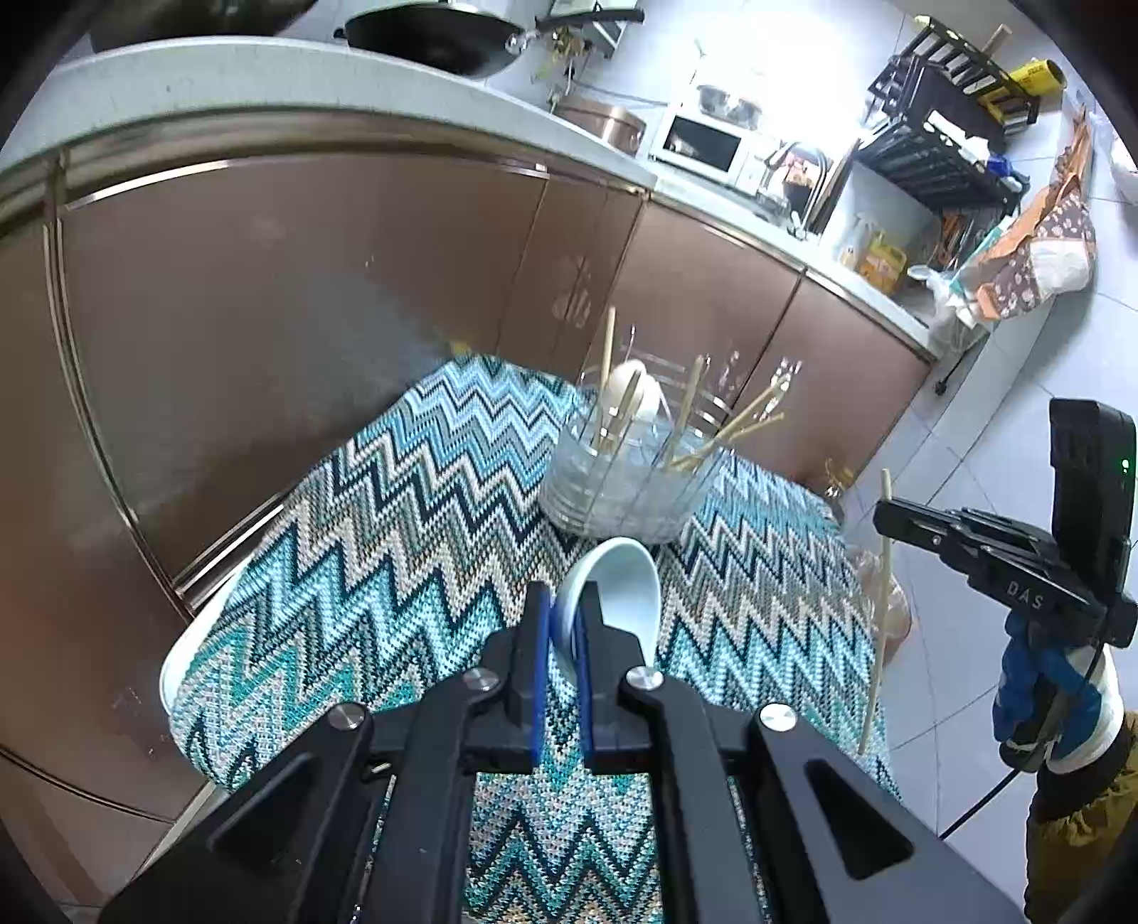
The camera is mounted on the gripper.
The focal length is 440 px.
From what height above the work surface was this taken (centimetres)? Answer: 27.2
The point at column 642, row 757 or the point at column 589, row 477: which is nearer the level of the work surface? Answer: point at column 589, row 477
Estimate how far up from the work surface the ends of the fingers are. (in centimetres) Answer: 16.5
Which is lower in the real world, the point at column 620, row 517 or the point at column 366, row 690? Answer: point at column 366, row 690
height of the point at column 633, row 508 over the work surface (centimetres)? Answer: 4.4
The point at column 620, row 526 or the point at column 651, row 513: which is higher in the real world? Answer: point at column 651, row 513
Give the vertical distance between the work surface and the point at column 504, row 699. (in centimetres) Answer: 19.0
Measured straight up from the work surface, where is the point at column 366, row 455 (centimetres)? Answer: 0.0
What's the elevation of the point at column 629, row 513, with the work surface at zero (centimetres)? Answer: 3.9
